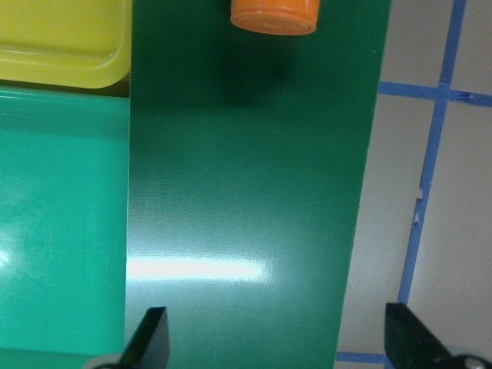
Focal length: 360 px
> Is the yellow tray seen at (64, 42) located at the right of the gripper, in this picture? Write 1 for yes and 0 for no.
0
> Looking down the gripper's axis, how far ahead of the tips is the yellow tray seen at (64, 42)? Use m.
0.128 meters
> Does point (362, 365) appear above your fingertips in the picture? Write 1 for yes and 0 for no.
0
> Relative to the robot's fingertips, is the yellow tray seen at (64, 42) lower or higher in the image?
higher
